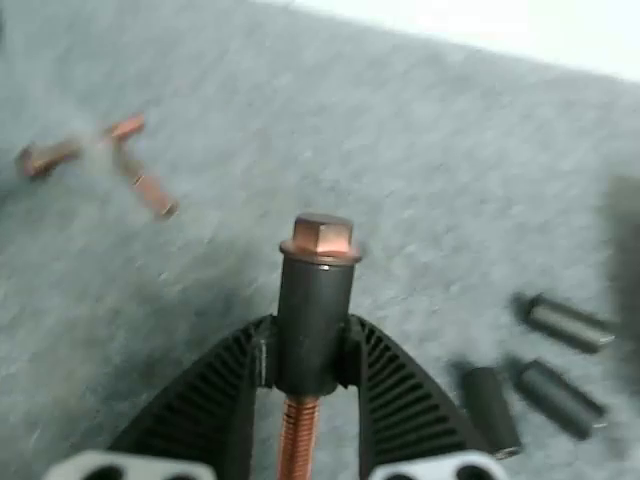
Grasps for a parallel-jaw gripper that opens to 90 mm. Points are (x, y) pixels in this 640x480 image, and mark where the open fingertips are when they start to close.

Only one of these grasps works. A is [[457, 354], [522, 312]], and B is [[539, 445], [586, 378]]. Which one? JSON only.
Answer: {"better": "B", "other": "misses"}

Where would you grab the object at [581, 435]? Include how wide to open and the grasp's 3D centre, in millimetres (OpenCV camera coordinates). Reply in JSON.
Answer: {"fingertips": [[538, 432], [567, 373]], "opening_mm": 33, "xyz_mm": [97, 70, 198]}

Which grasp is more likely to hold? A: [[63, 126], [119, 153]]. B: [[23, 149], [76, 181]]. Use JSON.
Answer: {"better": "B", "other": "misses"}

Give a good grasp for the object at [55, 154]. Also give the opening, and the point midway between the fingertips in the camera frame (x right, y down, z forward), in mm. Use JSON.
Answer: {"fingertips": [[37, 148], [75, 174]], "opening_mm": 37, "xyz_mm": [-165, -48, 272]}

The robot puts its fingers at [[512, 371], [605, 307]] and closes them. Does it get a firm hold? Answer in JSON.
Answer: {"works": false, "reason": "blocked"}

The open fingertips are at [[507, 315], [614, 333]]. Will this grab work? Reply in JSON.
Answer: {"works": true}

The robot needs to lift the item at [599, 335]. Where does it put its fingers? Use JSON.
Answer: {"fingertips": [[555, 362], [568, 301]]}

